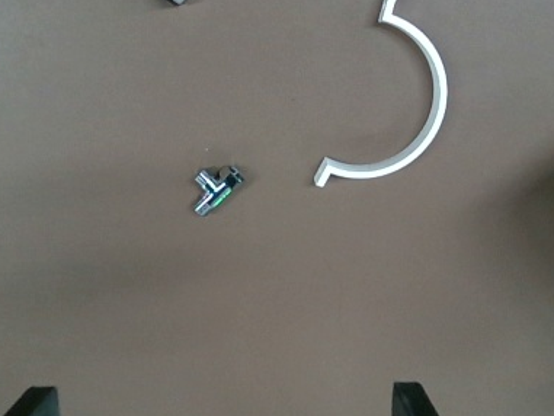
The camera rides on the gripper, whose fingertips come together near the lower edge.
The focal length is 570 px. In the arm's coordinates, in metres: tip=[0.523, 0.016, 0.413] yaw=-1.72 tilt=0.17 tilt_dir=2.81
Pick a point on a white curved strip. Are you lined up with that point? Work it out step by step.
White curved strip: pixel (439, 88)
Going straight down, the gripper lands at: (267, 139)
Offset right in the picture ~ 0.166 m
Offset up in the picture ~ 0.050 m
Picture right, in the arm's axes = (cos(yaw), sin(yaw)) = (cos(-1.72), sin(-1.72)) = (-0.149, -0.989)
Picture up, in the arm's axes = (-sin(yaw), cos(yaw)) = (0.989, -0.149)
Move = offset right * picture right + offset up * picture up = 0.166 * (-0.149, -0.989) + 0.050 * (0.989, -0.149) = (0.025, -0.172) m
Goal = tip + move = (0.523, 0.016) + (0.025, -0.172) = (0.548, -0.156) m
Distance to move = sqrt(0.025**2 + (-0.172)**2) = 0.174 m
Lined up (within 0.02 m)? 0.174 >= 0.02, so no
